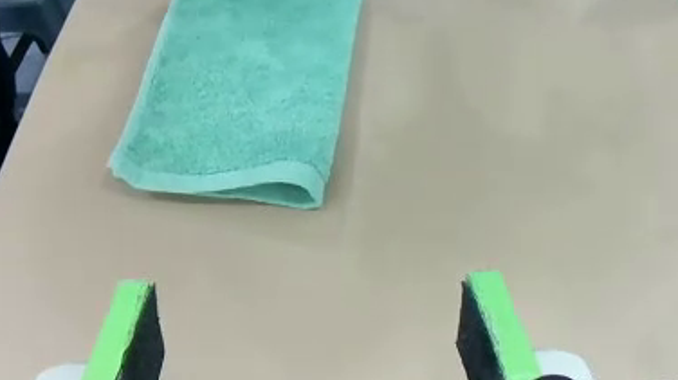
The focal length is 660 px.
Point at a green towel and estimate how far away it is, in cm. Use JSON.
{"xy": [258, 42], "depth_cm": 55.3}
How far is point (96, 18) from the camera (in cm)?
60.0
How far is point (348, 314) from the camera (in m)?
0.406
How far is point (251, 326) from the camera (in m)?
0.405
